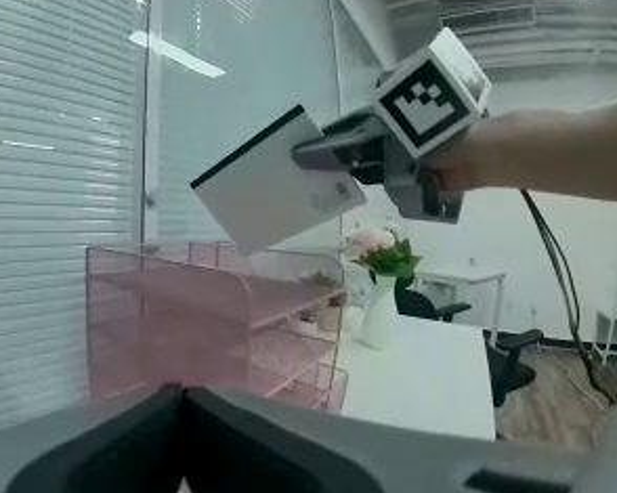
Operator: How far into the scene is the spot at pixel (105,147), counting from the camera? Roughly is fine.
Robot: 459 mm
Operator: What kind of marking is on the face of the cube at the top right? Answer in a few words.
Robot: A black-and-white square marker pattern
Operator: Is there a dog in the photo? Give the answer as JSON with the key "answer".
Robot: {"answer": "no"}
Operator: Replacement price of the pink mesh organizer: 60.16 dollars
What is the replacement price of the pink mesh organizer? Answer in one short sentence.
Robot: The replacement price of the pink mesh organizer is 60.16 dollars.
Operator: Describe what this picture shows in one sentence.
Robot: In an office, a hand-held gripper with a cube-shaped marker holds a white pad with a dark edge above a pink mesh desk organizer, with a vase of flowers on a white table behind it.
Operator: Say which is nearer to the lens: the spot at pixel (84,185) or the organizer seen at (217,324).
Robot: The organizer seen at (217,324)
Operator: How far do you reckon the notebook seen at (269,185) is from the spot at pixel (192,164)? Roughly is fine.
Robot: 377 mm
